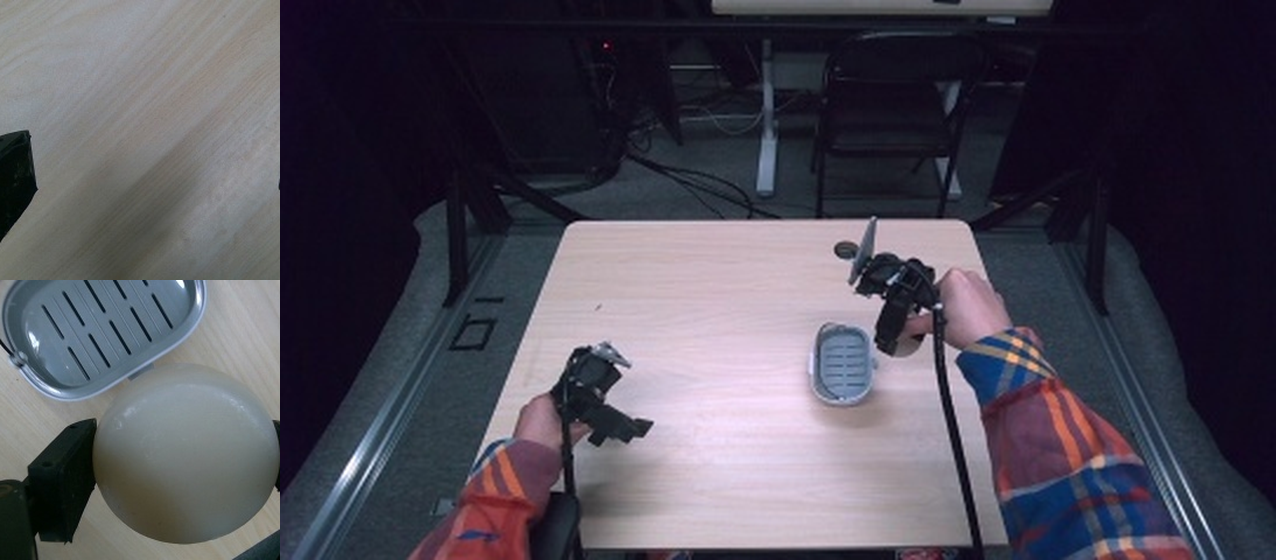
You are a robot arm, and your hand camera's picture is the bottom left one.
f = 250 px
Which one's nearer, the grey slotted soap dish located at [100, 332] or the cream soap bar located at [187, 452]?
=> The cream soap bar.
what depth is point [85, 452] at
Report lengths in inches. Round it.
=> 3 inches.
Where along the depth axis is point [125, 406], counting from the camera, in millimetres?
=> 79 millimetres.
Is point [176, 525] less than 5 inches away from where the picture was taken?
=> Yes.
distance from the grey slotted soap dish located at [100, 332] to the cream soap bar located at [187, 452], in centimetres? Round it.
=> 14 centimetres.
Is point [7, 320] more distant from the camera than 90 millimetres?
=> Yes.
